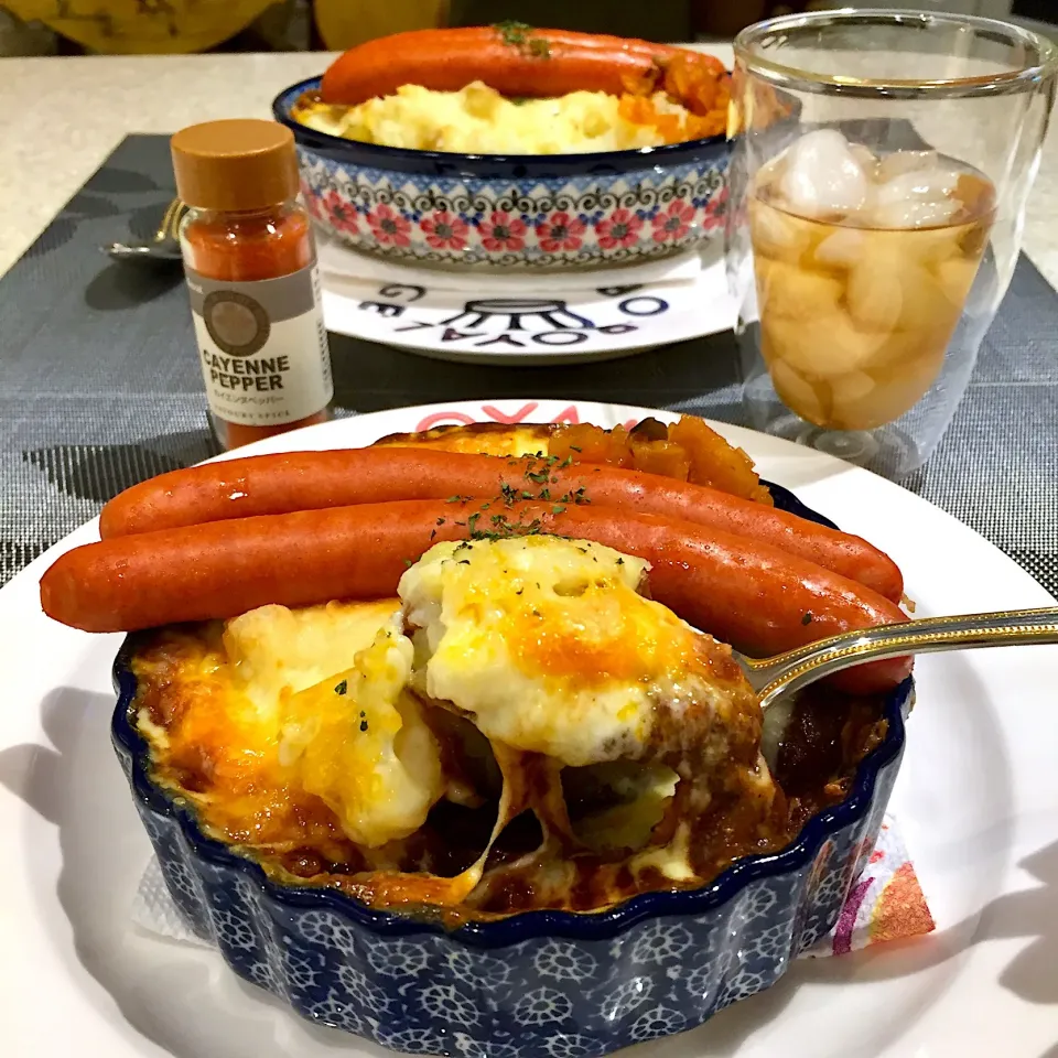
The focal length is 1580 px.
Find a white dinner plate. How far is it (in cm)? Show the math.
Position in the image: (529, 313)
Edges: (324, 313), (734, 313)
Size in pixels = 734 - 324 = 410 px
True size ≈ 14.9 cm
Distance = focal length * true size / size in pixels = 1580 * 14.9 / 410 = 57.4 cm
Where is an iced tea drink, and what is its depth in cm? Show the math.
Position in the image: (861, 272)
Edges: (837, 429), (881, 155)
Size in pixels = sqrt((881 - 837)^2 + (429 - 155)^2) = 278 px
True size ≈ 8.7 cm
Distance = focal length * true size / size in pixels = 1580 * 8.7 / 278 = 49.4 cm
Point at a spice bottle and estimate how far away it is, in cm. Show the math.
Position in the image: (251, 280)
Edges: (227, 121), (273, 432)
Size in pixels = sqrt((273 - 227)^2 + (432 - 121)^2) = 314 px
True size ≈ 9.7 cm
Distance = focal length * true size / size in pixels = 1580 * 9.7 / 314 = 48.8 cm
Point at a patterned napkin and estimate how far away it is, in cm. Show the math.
Position in the image: (854, 927)
Edges: (132, 910), (926, 905)
Size in pixels = sqrt((926 - 132)^2 + (910 - 905)^2) = 794 px
True size ≈ 19.2 cm
Distance = focal length * true size / size in pixels = 1580 * 19.2 / 794 = 38.2 cm
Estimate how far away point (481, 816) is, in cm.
36.3
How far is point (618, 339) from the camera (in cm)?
55.0
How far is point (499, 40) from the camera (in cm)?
63.5
